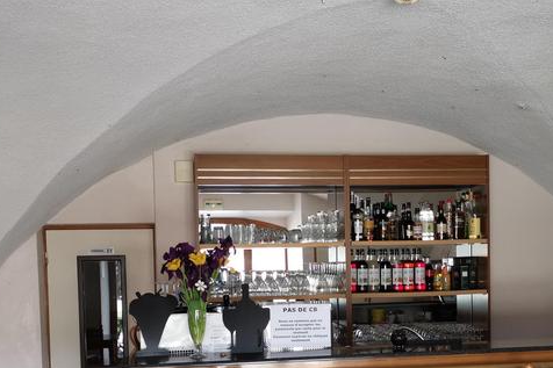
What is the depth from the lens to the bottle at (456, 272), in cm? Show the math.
Edges: (455, 258), (456, 290)
True size across the view ≈ 22.9 cm
Size in pixels = √((456 − 455)² + (290 − 258)²) = 32 px
Focal length ≈ 720 px
Distance = focal length × true size ÷ size in pixels = 720 × 22.9 ÷ 32 = 515.2 cm
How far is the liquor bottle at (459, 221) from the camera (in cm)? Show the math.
Edges: (457, 202), (460, 239)
True size across the view ≈ 27.3 cm
Size in pixels = √((460 − 457)² + (239 − 202)²) = 37 px
Distance = focal length × true size ÷ size in pixels = 720 × 27.3 ÷ 37 = 531.2 cm
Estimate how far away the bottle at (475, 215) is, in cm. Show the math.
Edges: (472, 192), (474, 239)
True size across the view ≈ 33.4 cm
Size in pixels = √((474 − 472)² + (239 − 192)²) = 47 px
Distance = focal length × true size ÷ size in pixels = 720 × 33.4 ÷ 47 = 511.7 cm
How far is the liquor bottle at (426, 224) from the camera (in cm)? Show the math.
Edges: (426, 204), (426, 241)
True size across the view ≈ 27.2 cm
Size in pixels = 241 − 204 = 37 px
Distance = focal length × true size ÷ size in pixels = 720 × 27.2 ÷ 37 = 529.3 cm
